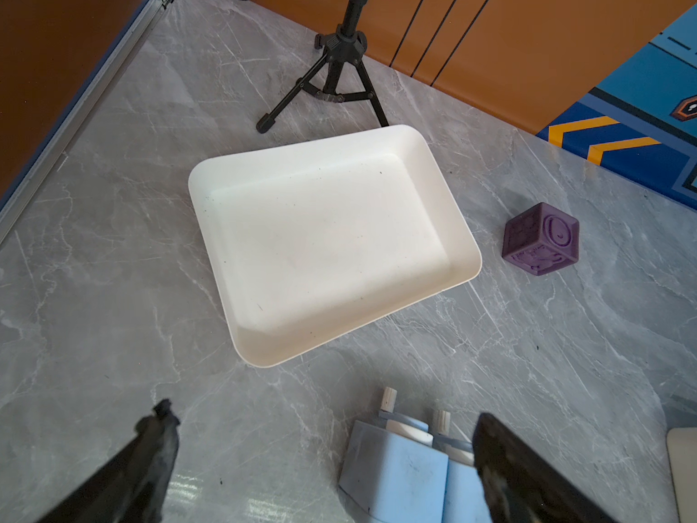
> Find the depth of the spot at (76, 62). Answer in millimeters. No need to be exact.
332 mm.
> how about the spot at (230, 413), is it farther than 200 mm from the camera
Yes.
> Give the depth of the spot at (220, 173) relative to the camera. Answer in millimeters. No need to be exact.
301 mm.
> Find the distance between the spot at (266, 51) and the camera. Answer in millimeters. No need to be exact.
394 mm.
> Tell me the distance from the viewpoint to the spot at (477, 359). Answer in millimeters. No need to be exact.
352 mm.
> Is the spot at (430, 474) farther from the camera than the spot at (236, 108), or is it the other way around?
The spot at (236, 108).
